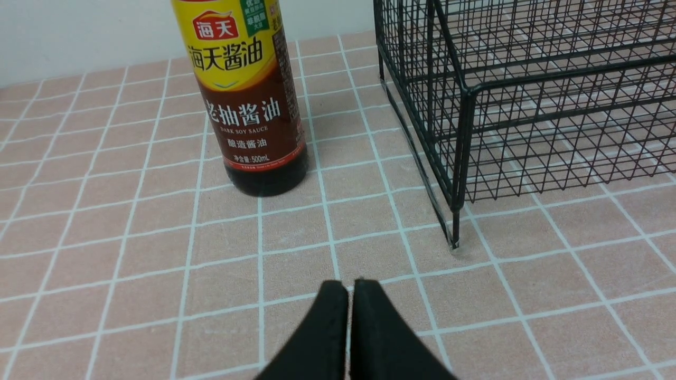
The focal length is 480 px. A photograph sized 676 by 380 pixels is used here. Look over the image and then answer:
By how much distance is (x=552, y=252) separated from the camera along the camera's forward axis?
317 millimetres

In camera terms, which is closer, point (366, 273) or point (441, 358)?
point (441, 358)

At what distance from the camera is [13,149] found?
464mm

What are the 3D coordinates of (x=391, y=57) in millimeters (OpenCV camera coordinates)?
(48, -130, 448)

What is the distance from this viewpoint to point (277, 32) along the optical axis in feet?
1.006

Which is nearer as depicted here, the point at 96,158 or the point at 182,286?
the point at 182,286

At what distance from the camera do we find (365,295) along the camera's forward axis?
0.341 feet

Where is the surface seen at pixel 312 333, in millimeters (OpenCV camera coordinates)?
(-5, 25, 87)

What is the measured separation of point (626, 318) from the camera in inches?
10.93

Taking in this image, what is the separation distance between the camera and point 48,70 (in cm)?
56.6

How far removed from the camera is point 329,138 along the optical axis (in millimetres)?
436

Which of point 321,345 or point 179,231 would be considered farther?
point 179,231

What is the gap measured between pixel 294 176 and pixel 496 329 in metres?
0.187

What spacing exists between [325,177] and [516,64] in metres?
0.238

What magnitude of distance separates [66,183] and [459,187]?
0.338 m

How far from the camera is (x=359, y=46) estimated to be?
567 mm

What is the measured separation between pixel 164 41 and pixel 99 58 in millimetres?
79

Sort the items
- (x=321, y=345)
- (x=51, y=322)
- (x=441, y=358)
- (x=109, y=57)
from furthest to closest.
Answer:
(x=109, y=57) > (x=51, y=322) > (x=441, y=358) > (x=321, y=345)

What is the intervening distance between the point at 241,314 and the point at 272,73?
15.8 cm

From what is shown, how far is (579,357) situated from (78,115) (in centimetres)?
50.2

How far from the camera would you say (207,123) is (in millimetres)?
471

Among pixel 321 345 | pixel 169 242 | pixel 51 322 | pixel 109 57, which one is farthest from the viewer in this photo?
pixel 109 57

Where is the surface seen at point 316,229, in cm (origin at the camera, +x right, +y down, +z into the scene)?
(-1.8, 2.5, 35.2)
